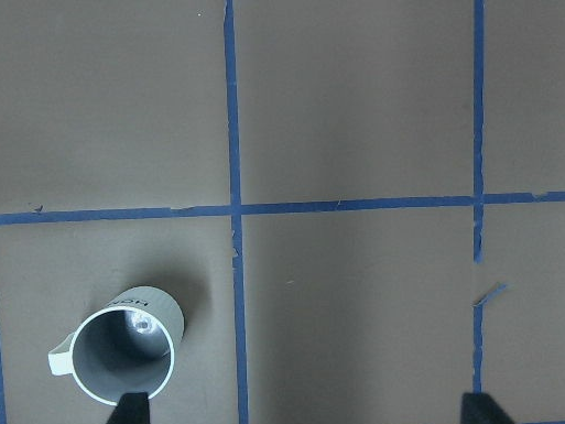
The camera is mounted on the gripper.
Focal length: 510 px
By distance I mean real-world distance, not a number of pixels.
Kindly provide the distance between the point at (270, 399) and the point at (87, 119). 33 centimetres
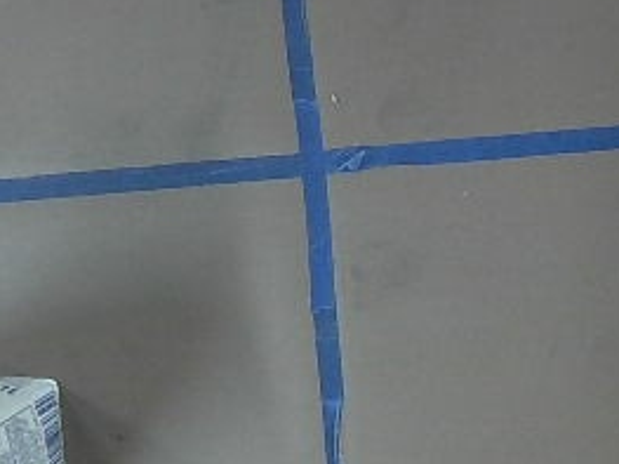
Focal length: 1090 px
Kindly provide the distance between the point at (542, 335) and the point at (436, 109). 11 centimetres
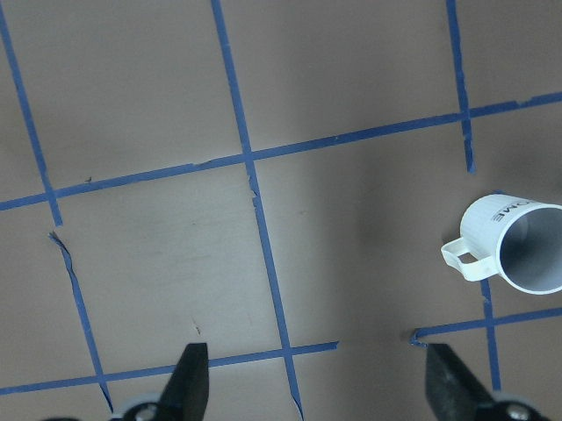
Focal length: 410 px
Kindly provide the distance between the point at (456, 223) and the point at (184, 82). 34 centimetres
